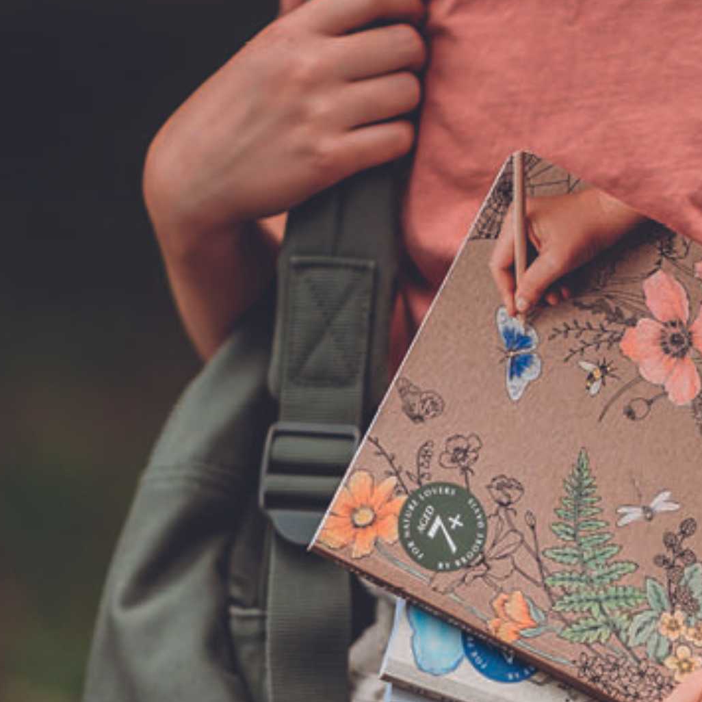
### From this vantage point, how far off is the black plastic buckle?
0.930 m

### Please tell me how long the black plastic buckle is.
0.044 m

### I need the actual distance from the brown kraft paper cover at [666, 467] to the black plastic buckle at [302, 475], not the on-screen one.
0.148 m

